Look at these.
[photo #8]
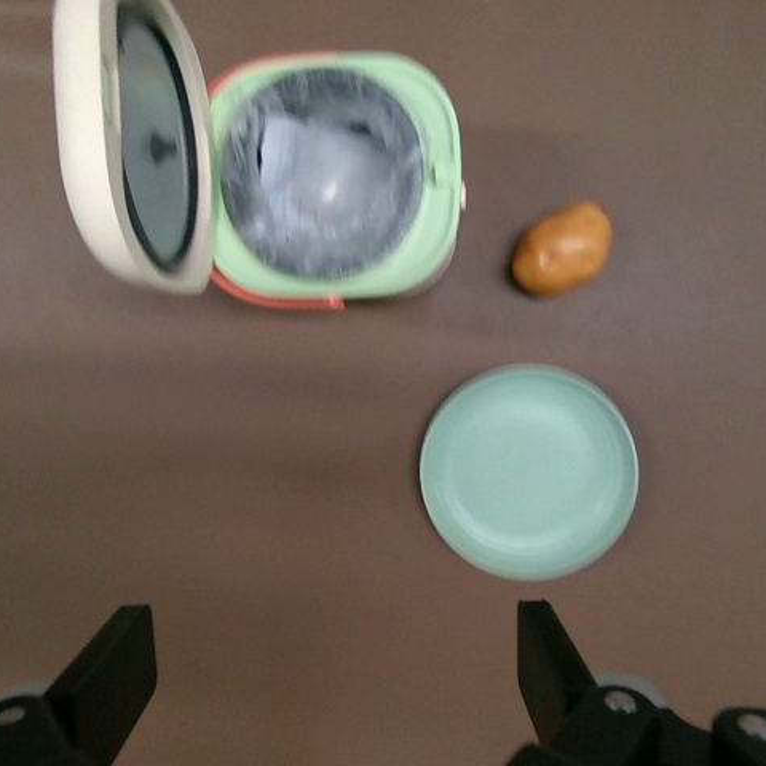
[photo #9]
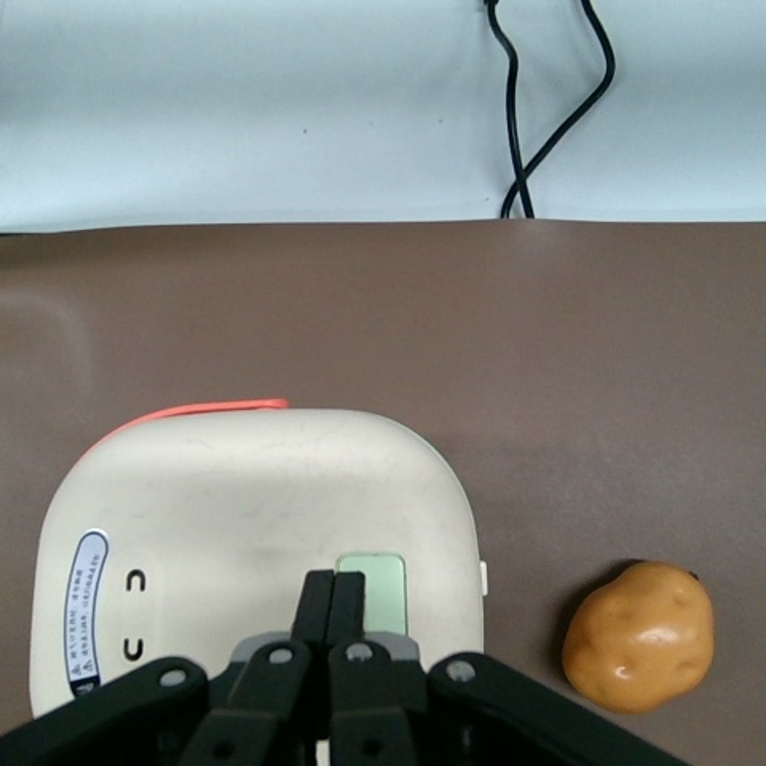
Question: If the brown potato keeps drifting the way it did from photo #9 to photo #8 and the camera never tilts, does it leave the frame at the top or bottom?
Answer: top

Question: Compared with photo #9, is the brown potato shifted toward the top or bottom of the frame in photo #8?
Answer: top

